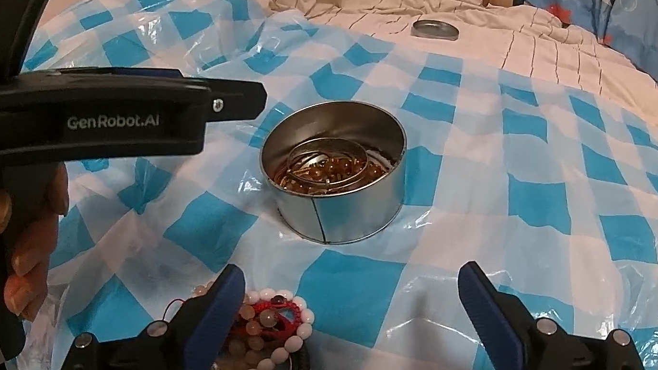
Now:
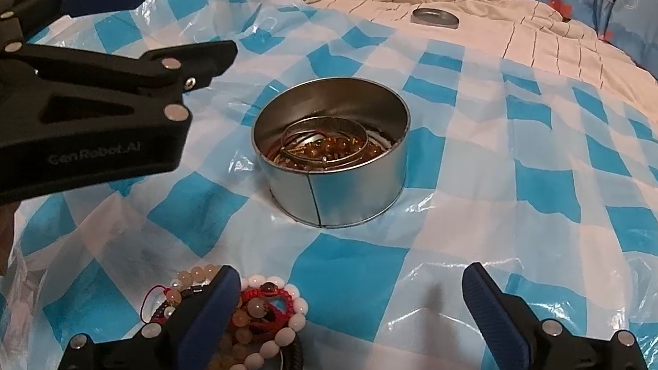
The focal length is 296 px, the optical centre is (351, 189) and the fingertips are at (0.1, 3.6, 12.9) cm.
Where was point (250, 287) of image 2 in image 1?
[261, 300]
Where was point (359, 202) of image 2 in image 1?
[360, 220]
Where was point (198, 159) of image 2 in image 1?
[210, 179]
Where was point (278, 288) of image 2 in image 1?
[287, 301]
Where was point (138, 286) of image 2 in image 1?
[157, 300]
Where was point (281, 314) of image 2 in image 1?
[290, 324]
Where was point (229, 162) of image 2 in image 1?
[238, 183]
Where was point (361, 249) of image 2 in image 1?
[362, 263]
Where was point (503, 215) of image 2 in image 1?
[495, 228]
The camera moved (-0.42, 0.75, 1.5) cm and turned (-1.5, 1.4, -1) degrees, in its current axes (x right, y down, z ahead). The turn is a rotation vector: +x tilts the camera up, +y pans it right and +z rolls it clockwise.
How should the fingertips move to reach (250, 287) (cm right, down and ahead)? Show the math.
Match in image 1: (261, 300)
Lens distortion: small
Without the rotation = (261, 300) rotated by (1.5, -1.4, 1) degrees = (252, 290)
Shift in y = 290 - 287 = 3 px, too small to triangulate
Depth ≈ 14.1 cm
Right of the camera ≈ -5.2 cm
Down from the camera ≈ 5.1 cm
Offset = (right, down, depth) - fingertips = (-5.2, 5.1, 14.1) - (0.1, 3.6, 12.9) = (-5.3, 1.5, 1.2) cm
If I closed now, would that point be between the fingertips? no
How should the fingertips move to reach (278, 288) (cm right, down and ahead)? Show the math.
Match in image 1: (287, 301)
Lens distortion: small
Without the rotation = (287, 301) rotated by (1.5, -1.4, 1) degrees = (278, 292)
Shift in y = 292 - 288 = 4 px, too small to triangulate
Depth ≈ 13.8 cm
Right of the camera ≈ -3.6 cm
Down from the camera ≈ 4.9 cm
Offset = (right, down, depth) - fingertips = (-3.6, 4.9, 13.8) - (0.1, 3.6, 12.9) = (-3.7, 1.3, 0.9) cm
If I closed now, would that point be between the fingertips? maybe
